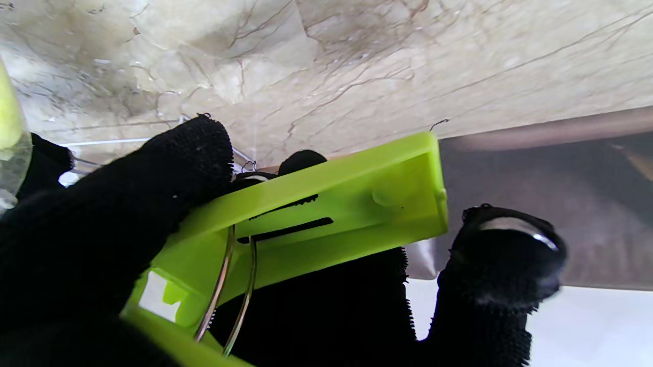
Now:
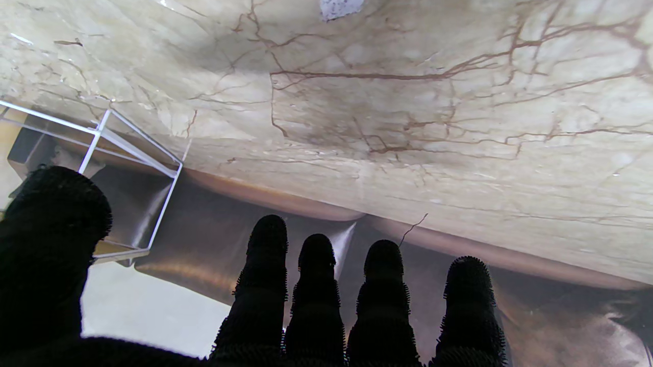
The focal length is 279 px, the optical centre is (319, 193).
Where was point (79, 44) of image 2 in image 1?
[137, 33]
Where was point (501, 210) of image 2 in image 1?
[600, 27]
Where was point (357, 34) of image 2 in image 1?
out of view
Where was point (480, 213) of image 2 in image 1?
[575, 53]
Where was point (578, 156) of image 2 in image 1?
out of view
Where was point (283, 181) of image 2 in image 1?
[345, 134]
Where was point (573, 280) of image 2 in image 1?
out of view
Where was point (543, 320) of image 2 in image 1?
out of view
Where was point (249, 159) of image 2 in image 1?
[305, 116]
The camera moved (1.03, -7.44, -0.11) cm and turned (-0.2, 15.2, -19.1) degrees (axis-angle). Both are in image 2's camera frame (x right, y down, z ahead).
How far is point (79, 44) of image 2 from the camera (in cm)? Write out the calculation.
Match in image 1: (137, 33)
Lens distortion: small
With the camera's turn undone = (137, 33) rotated by (0.2, -15.2, 19.1) degrees = (93, -79)
Disparity in y = -79 − 44 = -123 px
Pixels from centre = -79 − 193 = -272 px
Depth = (focal length × move down − pixels from centre × move ahead) ÷ disparity = (279 × (-7.44) − (-272) × (-0.11)) ÷ (-123) = (-2075.76 − 29.92) ÷ (-123) = -2105.68 ÷ (-123) = 17.1 cm
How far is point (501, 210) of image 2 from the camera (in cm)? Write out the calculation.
Match in image 1: (600, 27)
Lens distortion: too large to triangulate
Depth by eye ≈ 25.6 cm
